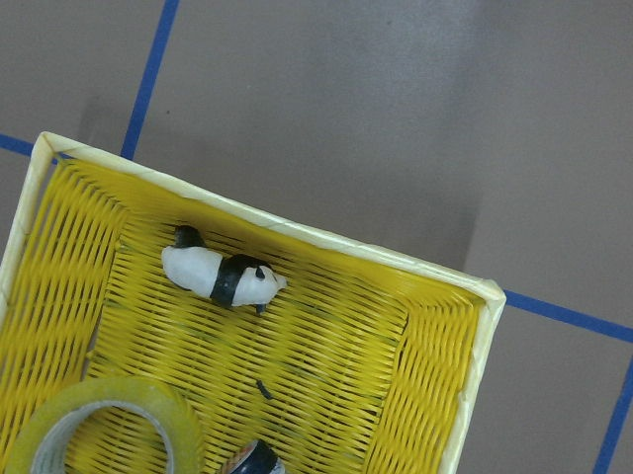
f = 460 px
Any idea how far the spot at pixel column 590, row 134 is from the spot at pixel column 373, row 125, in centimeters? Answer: 15.5
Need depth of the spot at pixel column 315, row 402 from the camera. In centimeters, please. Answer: 32.7
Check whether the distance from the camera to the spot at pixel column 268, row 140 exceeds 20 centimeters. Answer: Yes
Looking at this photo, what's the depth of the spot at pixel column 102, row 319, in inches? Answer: 13.2
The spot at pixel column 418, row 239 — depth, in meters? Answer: 0.331
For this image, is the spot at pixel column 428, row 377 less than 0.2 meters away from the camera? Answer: No
